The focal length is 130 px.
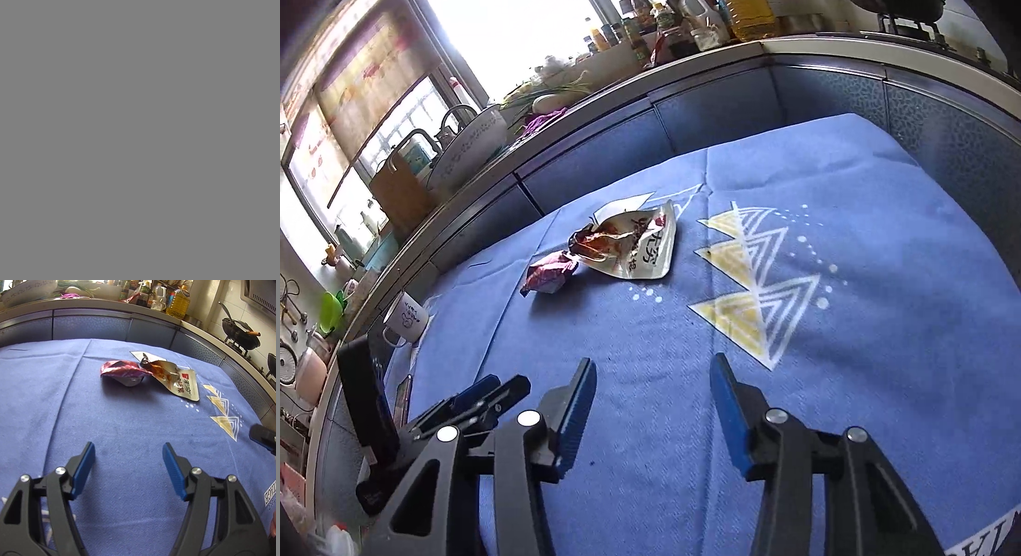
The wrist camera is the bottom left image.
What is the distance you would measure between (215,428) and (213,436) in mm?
22

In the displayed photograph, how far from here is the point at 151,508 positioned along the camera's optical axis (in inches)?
4.06

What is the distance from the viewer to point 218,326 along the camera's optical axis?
82.6 centimetres

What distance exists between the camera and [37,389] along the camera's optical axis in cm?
14.3

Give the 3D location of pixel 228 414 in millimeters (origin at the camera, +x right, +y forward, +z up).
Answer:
(188, 226, 5)

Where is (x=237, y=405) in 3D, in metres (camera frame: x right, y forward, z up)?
(0.262, 0.269, 0.030)

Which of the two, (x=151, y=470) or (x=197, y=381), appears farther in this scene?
(x=197, y=381)

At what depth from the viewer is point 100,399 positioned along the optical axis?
0.165 m

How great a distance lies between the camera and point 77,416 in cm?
14.0

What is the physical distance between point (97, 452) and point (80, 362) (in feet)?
0.566

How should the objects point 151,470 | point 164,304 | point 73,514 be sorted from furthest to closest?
point 164,304 → point 151,470 → point 73,514

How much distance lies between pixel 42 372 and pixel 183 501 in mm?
271

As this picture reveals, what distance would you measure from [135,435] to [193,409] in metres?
0.120

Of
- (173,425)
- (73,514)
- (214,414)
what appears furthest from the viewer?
(214,414)

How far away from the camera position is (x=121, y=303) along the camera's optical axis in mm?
424

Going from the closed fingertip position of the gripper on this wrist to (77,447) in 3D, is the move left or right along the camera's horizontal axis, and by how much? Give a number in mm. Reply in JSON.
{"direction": "left", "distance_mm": 49}

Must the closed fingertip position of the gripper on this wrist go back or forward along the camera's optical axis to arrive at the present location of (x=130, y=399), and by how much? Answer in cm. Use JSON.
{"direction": "forward", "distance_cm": 5.0}

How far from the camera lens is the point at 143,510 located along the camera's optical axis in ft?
0.327

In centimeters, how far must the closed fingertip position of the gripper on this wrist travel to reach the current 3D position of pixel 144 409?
6.5

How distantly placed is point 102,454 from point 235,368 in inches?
29.18

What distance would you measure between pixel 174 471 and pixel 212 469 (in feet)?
0.322

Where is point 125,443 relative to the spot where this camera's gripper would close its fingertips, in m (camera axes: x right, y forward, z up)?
(-0.004, 0.007, 0.004)

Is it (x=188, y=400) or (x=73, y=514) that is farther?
(x=188, y=400)

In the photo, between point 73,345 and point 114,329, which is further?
point 114,329

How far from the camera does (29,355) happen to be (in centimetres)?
19.2

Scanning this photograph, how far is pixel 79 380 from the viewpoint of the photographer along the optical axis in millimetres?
176

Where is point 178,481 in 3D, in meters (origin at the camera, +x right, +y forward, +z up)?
(0.028, 0.079, -0.043)
